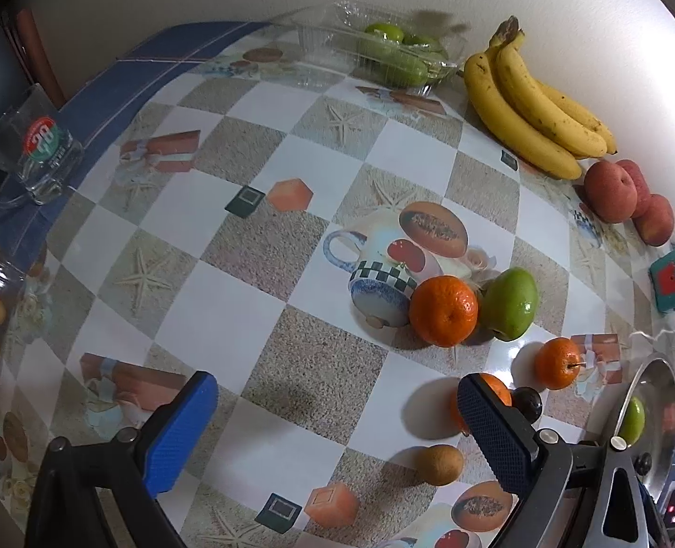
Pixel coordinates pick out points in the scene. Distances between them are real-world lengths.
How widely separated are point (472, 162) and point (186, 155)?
246mm

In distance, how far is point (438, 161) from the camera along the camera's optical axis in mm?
219

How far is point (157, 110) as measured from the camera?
22.2cm

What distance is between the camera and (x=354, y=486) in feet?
0.44

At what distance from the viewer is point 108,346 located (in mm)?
147

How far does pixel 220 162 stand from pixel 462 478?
28.4 cm

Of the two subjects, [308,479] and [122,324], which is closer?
[308,479]

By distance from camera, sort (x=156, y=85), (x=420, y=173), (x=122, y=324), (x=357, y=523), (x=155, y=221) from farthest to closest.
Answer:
(x=156, y=85) > (x=420, y=173) > (x=155, y=221) > (x=122, y=324) > (x=357, y=523)

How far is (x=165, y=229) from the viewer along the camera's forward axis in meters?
0.18

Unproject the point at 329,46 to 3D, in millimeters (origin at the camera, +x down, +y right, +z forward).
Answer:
(-255, -8, 250)

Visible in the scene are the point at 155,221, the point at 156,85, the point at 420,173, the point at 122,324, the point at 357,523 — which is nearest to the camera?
the point at 357,523

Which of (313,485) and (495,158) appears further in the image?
(495,158)

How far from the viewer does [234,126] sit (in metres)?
0.22

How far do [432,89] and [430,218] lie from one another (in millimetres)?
193

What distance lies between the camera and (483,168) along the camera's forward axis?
223 millimetres

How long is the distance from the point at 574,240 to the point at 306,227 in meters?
0.25

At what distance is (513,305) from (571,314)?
100 millimetres

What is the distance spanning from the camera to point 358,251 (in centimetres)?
18.6

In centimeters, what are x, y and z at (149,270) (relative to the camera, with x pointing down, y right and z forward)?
(-0.4, -12.9, 16.9)

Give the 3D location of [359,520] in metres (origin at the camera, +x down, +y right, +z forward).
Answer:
(0.144, 0.013, 0.123)

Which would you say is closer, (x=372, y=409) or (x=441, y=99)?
(x=372, y=409)

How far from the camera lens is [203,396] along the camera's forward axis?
93mm

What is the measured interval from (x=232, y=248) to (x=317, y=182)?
77 millimetres
